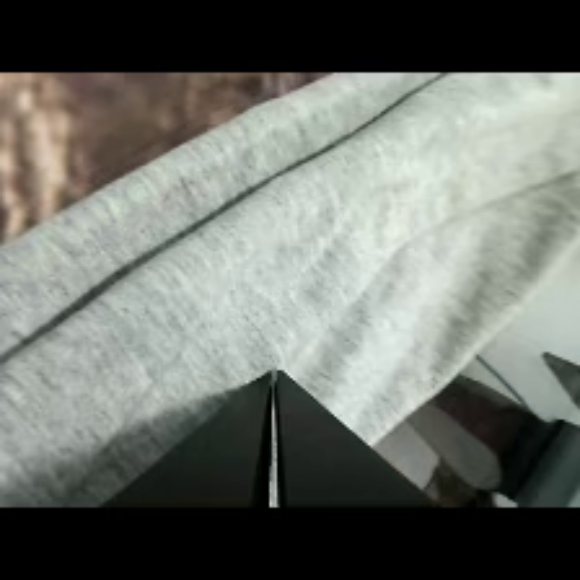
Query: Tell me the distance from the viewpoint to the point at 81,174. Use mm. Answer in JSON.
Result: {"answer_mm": 150}
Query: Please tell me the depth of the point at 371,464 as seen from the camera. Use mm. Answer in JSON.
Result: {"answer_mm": 114}
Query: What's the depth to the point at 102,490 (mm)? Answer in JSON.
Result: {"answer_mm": 127}
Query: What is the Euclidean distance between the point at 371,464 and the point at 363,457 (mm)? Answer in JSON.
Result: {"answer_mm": 3}
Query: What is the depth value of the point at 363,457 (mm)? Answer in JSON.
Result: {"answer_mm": 117}
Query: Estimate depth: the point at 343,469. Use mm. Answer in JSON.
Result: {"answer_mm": 112}
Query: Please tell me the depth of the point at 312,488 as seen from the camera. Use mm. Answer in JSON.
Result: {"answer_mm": 112}
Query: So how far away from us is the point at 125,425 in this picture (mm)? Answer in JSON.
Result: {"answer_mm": 125}
